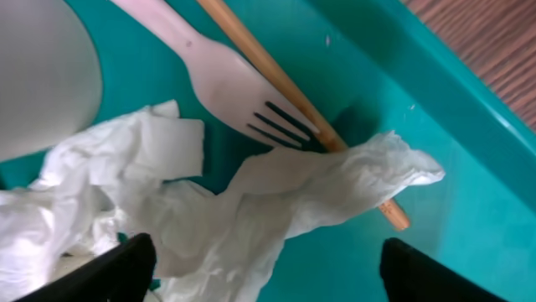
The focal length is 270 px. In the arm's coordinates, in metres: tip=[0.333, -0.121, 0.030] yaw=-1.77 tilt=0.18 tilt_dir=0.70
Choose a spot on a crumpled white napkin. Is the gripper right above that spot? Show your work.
Crumpled white napkin: at (250, 209)
Where the gripper would land: (270, 231)
Offset right in the image ≈ -0.008 m
Offset up in the image ≈ 0.005 m
Image right, in the arm's axes = (cos(yaw), sin(yaw)) = (cos(-1.77), sin(-1.77)) = (-0.198, -0.980)
Image up, in the arm's axes = (-sin(yaw), cos(yaw)) = (0.980, -0.198)
Move = offset right * image right + offset up * image up = -0.008 * (-0.198, -0.980) + 0.005 * (0.980, -0.198) = (0.006, 0.007) m
New position = tip + move = (0.333, -0.121) + (0.006, 0.007) = (0.339, -0.114) m
Length of the move = sqrt(0.006^2 + 0.007^2) = 0.009 m
Lined up (within 0.02 m)? 0.009 < 0.02, so yes
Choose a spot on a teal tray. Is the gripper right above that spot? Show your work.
Teal tray: at (443, 143)
Where the gripper would land: (270, 231)
Offset right in the image ≈ 0.067 m
Offset up in the image ≈ 0.031 m
Image right, in the arm's axes = (cos(yaw), sin(yaw)) = (cos(-1.77), sin(-1.77)) = (-0.198, -0.980)
Image up, in the arm's axes = (-sin(yaw), cos(yaw)) = (0.980, -0.198)
Move = offset right * image right + offset up * image up = 0.067 * (-0.198, -0.980) + 0.031 * (0.980, -0.198) = (0.017, -0.072) m
New position = tip + move = (0.333, -0.121) + (0.017, -0.072) = (0.350, -0.193) m
Length of the move = sqrt(0.017^2 + (-0.072)^2) = 0.074 m
Lined up (within 0.02 m)? 0.074 >= 0.02, so no
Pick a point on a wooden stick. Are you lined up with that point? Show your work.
Wooden stick: at (260, 62)
Where the gripper would land: (270, 231)
Offset right in the image ≈ -0.006 m
Offset up in the image ≈ 0.061 m
Image right, in the arm's axes = (cos(yaw), sin(yaw)) = (cos(-1.77), sin(-1.77)) = (-0.198, -0.980)
Image up, in the arm's axes = (-sin(yaw), cos(yaw)) = (0.980, -0.198)
Move = offset right * image right + offset up * image up = -0.006 * (-0.198, -0.980) + 0.061 * (0.980, -0.198) = (0.061, -0.006) m
New position = tip + move = (0.333, -0.121) + (0.061, -0.006) = (0.394, -0.127) m
Length of the move = sqrt(0.061^2 + (-0.006)^2) = 0.061 m
Lined up (within 0.02 m)? 0.061 >= 0.02, so no
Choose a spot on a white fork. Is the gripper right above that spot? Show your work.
White fork: at (223, 80)
Where the gripper would land: (270, 231)
Offset right in the image ≈ -0.018 m
Offset up in the image ≈ 0.055 m
Image right, in the arm's axes = (cos(yaw), sin(yaw)) = (cos(-1.77), sin(-1.77)) = (-0.198, -0.980)
Image up, in the arm's axes = (-sin(yaw), cos(yaw)) = (0.980, -0.198)
Move = offset right * image right + offset up * image up = -0.018 * (-0.198, -0.980) + 0.055 * (0.980, -0.198) = (0.057, 0.007) m
New position = tip + move = (0.333, -0.121) + (0.057, 0.007) = (0.390, -0.114) m
Length of the move = sqrt(0.057^2 + 0.007^2) = 0.057 m
Lined up (within 0.02 m)? 0.057 >= 0.02, so no
